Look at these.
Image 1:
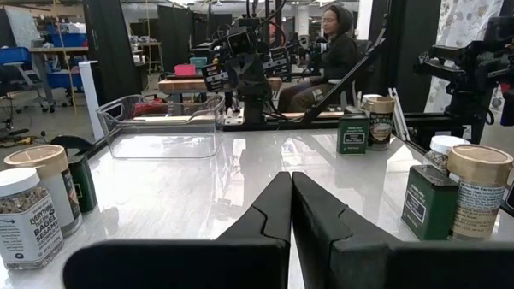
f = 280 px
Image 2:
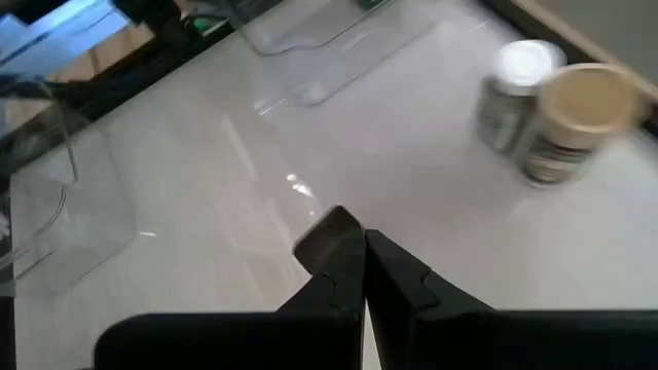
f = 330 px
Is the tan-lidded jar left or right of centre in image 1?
left
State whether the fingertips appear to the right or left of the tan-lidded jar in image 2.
left
